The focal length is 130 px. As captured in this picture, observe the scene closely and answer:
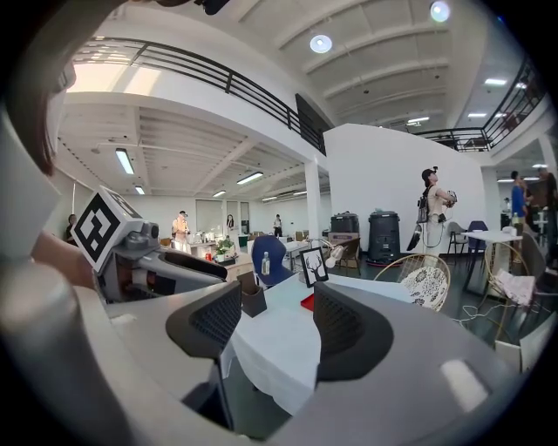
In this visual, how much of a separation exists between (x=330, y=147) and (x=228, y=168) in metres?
2.948

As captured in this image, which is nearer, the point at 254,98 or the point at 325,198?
the point at 254,98

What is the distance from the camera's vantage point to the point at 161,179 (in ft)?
10.933

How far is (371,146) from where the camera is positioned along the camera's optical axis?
2579mm

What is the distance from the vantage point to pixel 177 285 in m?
0.097

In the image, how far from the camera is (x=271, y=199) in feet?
19.353

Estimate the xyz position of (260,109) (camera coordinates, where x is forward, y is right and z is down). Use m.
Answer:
(2.073, -0.342, -2.099)

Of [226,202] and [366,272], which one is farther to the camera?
[226,202]

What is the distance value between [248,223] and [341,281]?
5615 mm

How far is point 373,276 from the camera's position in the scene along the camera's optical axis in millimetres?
1771

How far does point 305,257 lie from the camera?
2.290ft

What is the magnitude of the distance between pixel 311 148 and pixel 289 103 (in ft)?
4.701

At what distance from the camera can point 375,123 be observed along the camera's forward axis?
148.62 inches

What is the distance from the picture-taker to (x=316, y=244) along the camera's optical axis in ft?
9.098

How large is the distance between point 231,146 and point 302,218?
397.5 centimetres

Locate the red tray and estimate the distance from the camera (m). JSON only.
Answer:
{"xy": [307, 302], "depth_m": 0.511}

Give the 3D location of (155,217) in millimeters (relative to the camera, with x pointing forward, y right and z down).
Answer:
(4187, -4952, -71)

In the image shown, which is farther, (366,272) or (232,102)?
(366,272)
